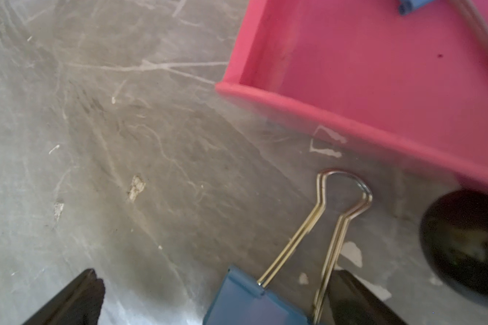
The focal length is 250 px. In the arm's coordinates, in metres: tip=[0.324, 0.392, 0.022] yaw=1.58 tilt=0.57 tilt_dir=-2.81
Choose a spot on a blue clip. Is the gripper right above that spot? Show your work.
Blue clip: pixel (262, 317)
Going straight down, the gripper lands at: (219, 267)
Gap right in the picture ≈ 0.019 m
Gap up in the picture ≈ -0.016 m
Picture right, in the arm's axes = (cos(yaw), sin(yaw)) = (cos(1.58), sin(1.58)) = (-0.009, 1.000)
Picture up, in the arm's axes = (-sin(yaw), cos(yaw)) = (-1.000, -0.009)
Move = gap right * picture right + gap up * picture up = 0.019 * (-0.009, 1.000) + (-0.016) * (-1.000, -0.009) = (0.016, 0.019) m
Goal = tip + move = (0.324, 0.392) + (0.016, 0.019) = (0.340, 0.411) m
Length of the move = sqrt(0.016^2 + 0.019^2) = 0.025 m
Lined up (within 0.02 m)? 0.025 >= 0.02, so no
